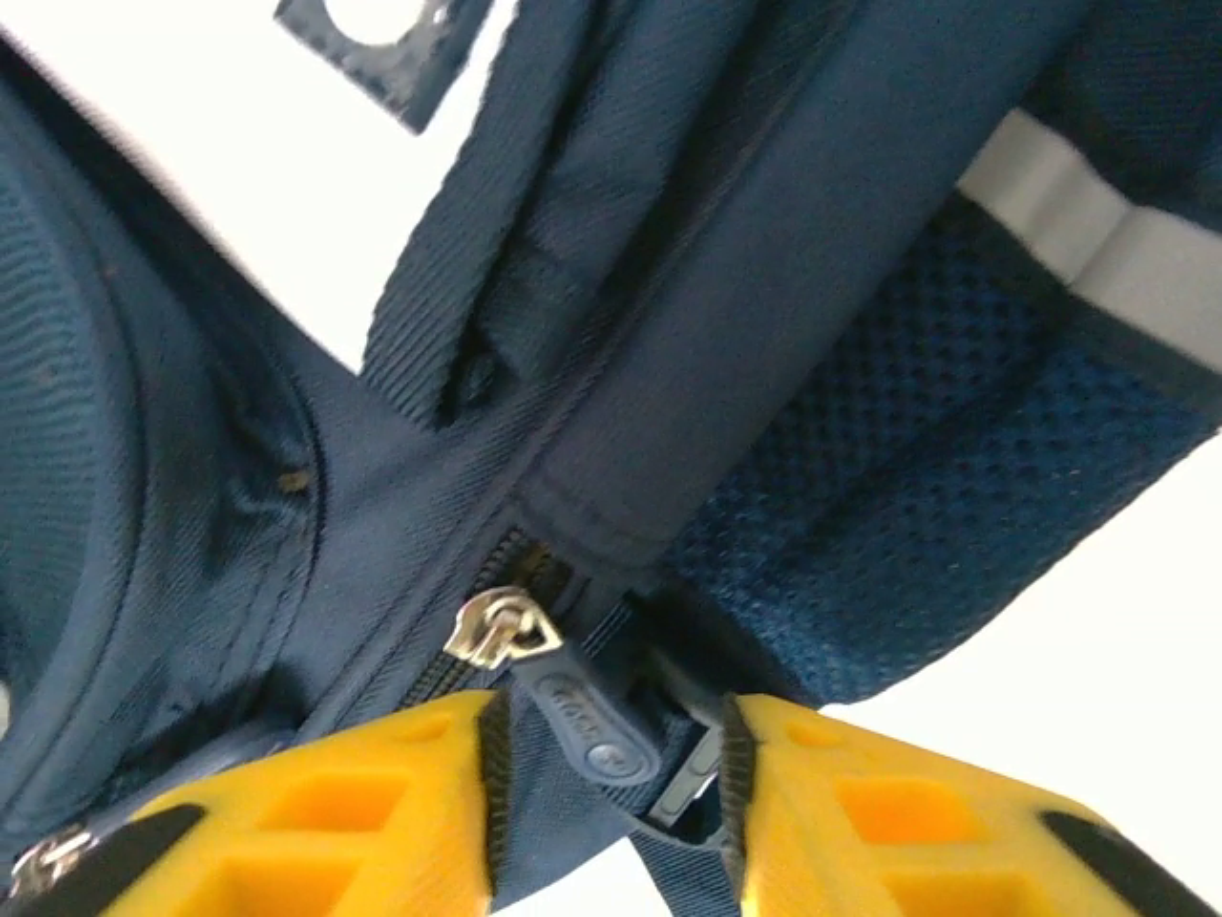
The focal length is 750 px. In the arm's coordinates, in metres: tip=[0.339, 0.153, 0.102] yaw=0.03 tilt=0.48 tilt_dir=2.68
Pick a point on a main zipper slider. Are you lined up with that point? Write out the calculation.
Main zipper slider: at (608, 744)
Going straight down, the gripper lands at: (663, 668)
Error right in the picture ~ -0.004 m
Error up in the picture ~ -0.008 m
Picture right, in the arm's axes = (cos(yaw), sin(yaw)) = (cos(0.03), sin(0.03)) = (1.000, 0.030)
Picture up, in the arm's axes = (-sin(yaw), cos(yaw)) = (-0.030, 1.000)
Move = error right * picture right + error up * picture up = -0.004 * (1.000, 0.030) + (-0.008) * (-0.030, 1.000) = (-0.004, -0.008) m
Target = tip + move = (0.339, 0.153) + (-0.004, -0.008) = (0.335, 0.145) m
Distance to move = sqrt((-0.004)**2 + (-0.008)**2) = 0.009 m
Lined up (within 0.02 m)? 0.009 < 0.02, so yes
